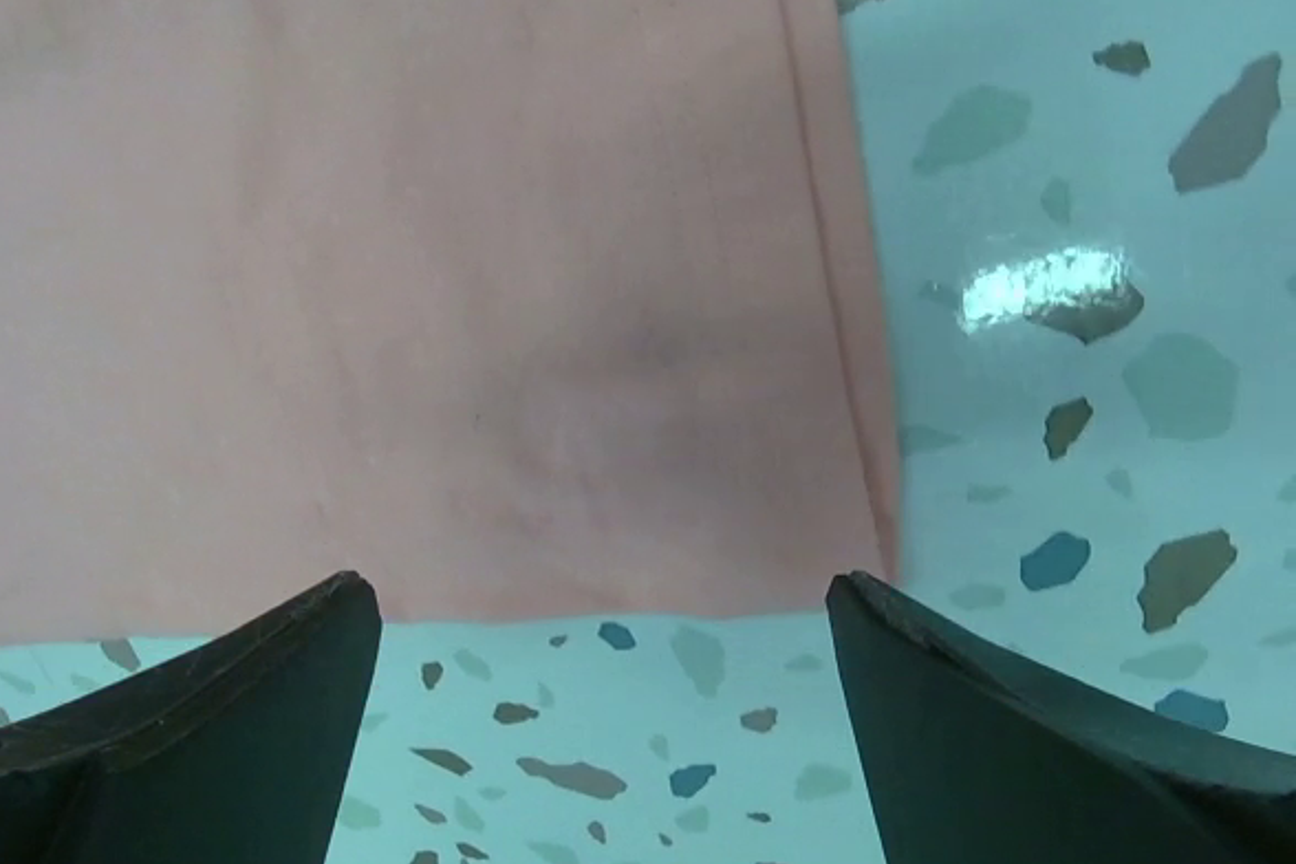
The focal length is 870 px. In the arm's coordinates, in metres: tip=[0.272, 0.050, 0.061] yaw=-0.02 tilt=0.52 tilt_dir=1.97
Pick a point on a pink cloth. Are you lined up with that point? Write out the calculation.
Pink cloth: at (441, 270)
Going straight down, the gripper lands at: (655, 476)
Error right in the image ≈ -0.047 m
Error up in the image ≈ 0.045 m
Image right, in the arm's axes = (cos(yaw), sin(yaw)) = (cos(-0.02), sin(-0.02)) = (1.000, -0.020)
Image up, in the arm's axes = (-sin(yaw), cos(yaw)) = (0.020, 1.000)
Move = error right × image right + error up × image up = -0.047 × (1.000, -0.020) + 0.045 × (0.020, 1.000) = (-0.046, 0.046) m
Target = tip + move = (0.272, 0.050) + (-0.046, 0.046) = (0.226, 0.096) m
Length of the move = √((-0.046)² + 0.046²) = 0.065 m
Lined up (within 0.02 m)? 0.065 ≥ 0.02, so no
